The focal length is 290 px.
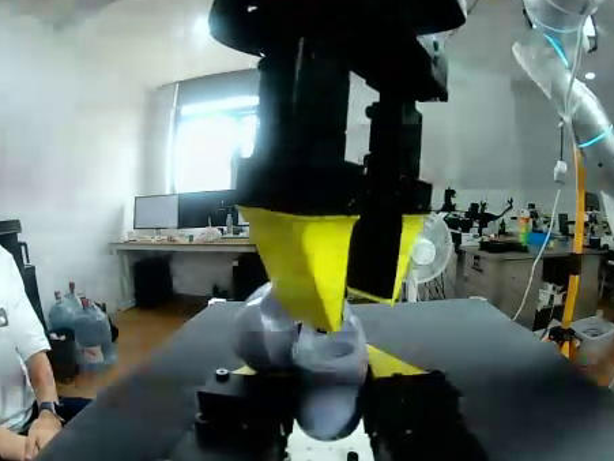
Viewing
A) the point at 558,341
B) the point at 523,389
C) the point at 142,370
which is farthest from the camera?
the point at 558,341

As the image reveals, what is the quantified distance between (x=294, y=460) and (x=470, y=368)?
27.7 centimetres

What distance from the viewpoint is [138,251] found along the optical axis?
2793mm

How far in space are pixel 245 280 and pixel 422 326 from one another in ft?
6.173

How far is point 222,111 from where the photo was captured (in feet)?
9.669

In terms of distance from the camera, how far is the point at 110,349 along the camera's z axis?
148.8cm

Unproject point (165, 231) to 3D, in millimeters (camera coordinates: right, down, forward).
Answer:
(-1425, -2, 2636)

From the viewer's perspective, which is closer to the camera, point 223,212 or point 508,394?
point 508,394

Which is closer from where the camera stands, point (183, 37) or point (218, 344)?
point (218, 344)

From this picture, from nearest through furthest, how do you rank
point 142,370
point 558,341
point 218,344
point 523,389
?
1. point 523,389
2. point 142,370
3. point 218,344
4. point 558,341

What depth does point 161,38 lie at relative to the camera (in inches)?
78.96

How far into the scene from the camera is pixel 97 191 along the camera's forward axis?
2.183m

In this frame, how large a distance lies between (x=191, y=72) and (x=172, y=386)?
3.303 meters

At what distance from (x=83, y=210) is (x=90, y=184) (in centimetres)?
25.1

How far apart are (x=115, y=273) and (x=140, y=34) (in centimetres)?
232.7

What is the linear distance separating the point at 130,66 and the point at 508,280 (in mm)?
3784

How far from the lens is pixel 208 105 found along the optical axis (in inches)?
115.71

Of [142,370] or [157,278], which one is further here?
[157,278]

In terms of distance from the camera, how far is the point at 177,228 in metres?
2.634

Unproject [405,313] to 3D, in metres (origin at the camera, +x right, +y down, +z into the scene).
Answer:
(0.210, 0.178, 0.576)

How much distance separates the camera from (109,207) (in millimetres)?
2363

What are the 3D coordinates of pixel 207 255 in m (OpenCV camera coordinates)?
(-1.078, 0.266, 2.970)

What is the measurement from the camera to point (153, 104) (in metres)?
2.914
